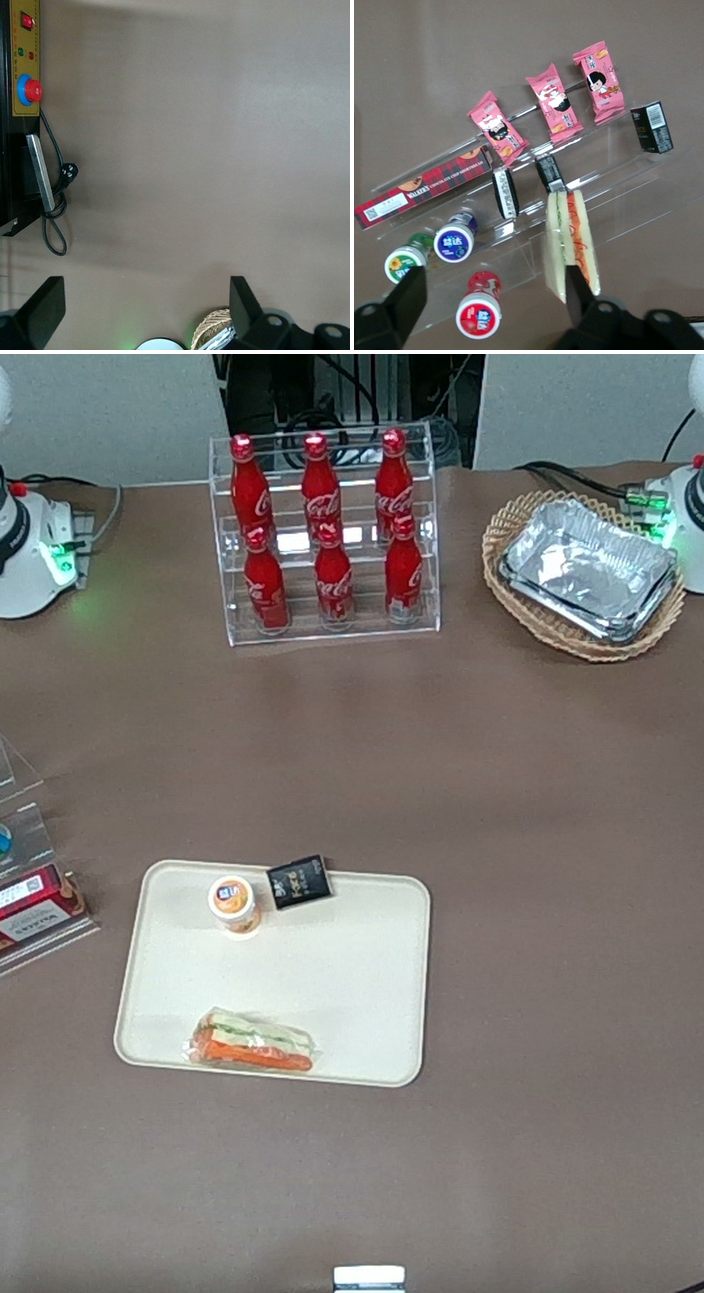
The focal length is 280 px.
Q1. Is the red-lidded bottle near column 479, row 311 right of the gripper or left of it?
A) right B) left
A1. B)

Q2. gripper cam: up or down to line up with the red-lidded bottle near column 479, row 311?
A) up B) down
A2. B)

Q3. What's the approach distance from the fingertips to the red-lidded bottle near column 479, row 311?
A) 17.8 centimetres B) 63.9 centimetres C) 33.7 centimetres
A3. A)

